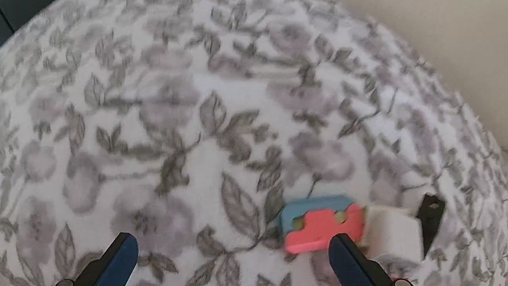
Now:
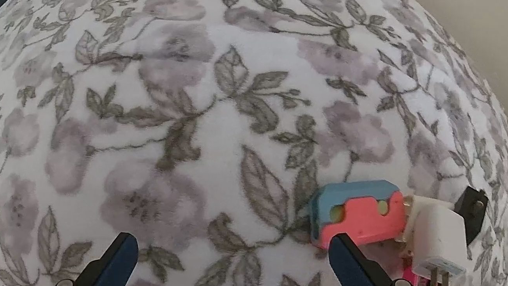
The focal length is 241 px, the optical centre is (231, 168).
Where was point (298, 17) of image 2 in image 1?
[270, 61]
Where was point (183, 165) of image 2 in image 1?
[176, 189]
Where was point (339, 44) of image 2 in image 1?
[305, 81]
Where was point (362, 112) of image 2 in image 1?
[324, 140]
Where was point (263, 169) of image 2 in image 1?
[238, 191]
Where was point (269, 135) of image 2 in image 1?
[243, 163]
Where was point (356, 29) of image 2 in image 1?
[322, 65]
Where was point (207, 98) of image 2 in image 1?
[194, 136]
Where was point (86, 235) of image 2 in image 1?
[98, 246]
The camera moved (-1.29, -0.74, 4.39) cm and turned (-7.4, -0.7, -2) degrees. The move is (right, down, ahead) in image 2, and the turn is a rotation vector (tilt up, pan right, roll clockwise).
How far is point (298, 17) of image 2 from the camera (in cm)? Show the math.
Same point in image 1: (270, 61)
Lens distortion: too large to triangulate
Depth: about 19.8 cm
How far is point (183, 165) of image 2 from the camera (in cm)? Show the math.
Same point in image 1: (176, 189)
Lens distortion: small
With the camera's turn undone = (176, 189) rotated by (7.4, 0.7, 2) degrees = (179, 156)
Shift in y = 156 - 165 = -9 px, too small to triangulate
Depth: about 15.8 cm
